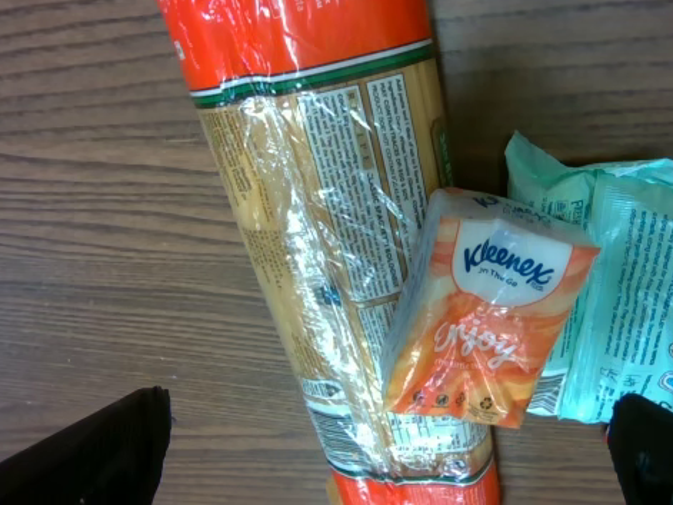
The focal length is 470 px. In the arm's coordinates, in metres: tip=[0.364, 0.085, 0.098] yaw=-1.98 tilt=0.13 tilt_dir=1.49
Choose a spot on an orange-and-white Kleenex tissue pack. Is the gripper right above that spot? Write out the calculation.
Orange-and-white Kleenex tissue pack: at (503, 259)
Going straight down, the gripper lands at: (412, 280)
Gap right in the picture ~ 0.026 m
Gap up in the picture ~ 0.009 m
Picture right, in the arm's axes = (cos(yaw), sin(yaw)) = (cos(-1.98), sin(-1.98)) = (-0.398, -0.917)
Picture up, in the arm's axes = (-sin(yaw), cos(yaw)) = (0.917, -0.398)
Move = gap right * picture right + gap up * picture up = 0.026 * (-0.398, -0.917) + 0.009 * (0.917, -0.398) = (-0.002, -0.027) m
New position = tip + move = (0.364, 0.085) + (-0.002, -0.027) = (0.362, 0.058) m
Length of the move = sqrt((-0.002)**2 + (-0.027)**2) = 0.027 m
Lined up (within 0.02 m)? 0.027 >= 0.02, so no
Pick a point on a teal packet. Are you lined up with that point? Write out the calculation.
Teal packet: at (666, 213)
Going straight down, the gripper lands at: (412, 280)
Gap right in the picture ~ 0.075 m
Gap up in the picture ~ 0.020 m
Picture right, in the arm's axes = (cos(yaw), sin(yaw)) = (cos(-1.98), sin(-1.98)) = (-0.398, -0.917)
Picture up, in the arm's axes = (-sin(yaw), cos(yaw)) = (0.917, -0.398)
Move = gap right * picture right + gap up * picture up = 0.075 * (-0.398, -0.917) + 0.020 * (0.917, -0.398) = (-0.012, -0.077) m
New position = tip + move = (0.364, 0.085) + (-0.012, -0.077) = (0.352, 0.008) m
Length of the move = sqrt((-0.012)**2 + (-0.077)**2) = 0.078 m
Lined up (within 0.02 m)? 0.078 >= 0.02, so no
